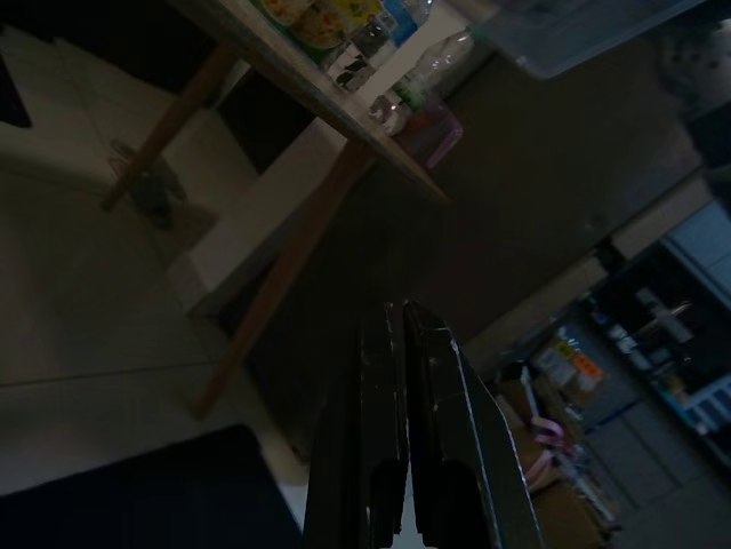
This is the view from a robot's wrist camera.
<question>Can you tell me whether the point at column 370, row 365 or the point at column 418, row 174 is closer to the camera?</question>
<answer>the point at column 370, row 365</answer>
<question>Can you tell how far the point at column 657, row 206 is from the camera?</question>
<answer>0.902 m</answer>
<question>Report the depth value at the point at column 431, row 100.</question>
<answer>0.818 m</answer>
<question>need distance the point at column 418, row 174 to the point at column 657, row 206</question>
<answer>0.517 m</answer>
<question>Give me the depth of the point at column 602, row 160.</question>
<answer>0.933 m</answer>
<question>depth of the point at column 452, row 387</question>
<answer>0.074 m</answer>
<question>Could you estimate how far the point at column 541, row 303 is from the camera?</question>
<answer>0.972 m</answer>
